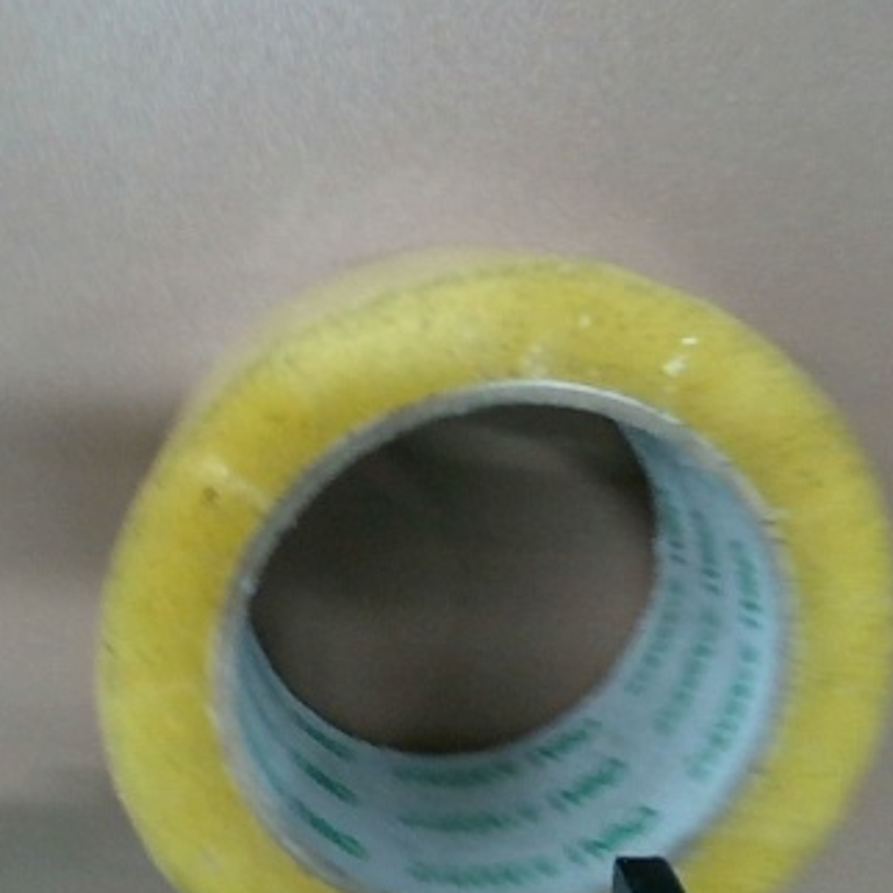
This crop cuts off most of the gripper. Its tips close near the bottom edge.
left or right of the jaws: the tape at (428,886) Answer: right
